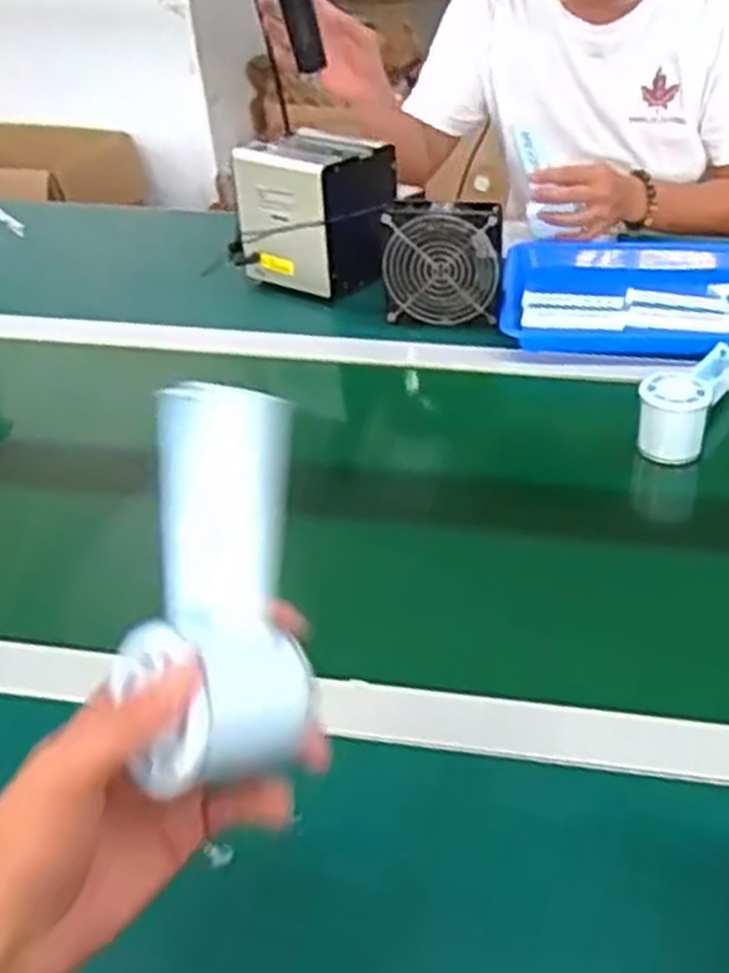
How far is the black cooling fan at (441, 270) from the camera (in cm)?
99.1
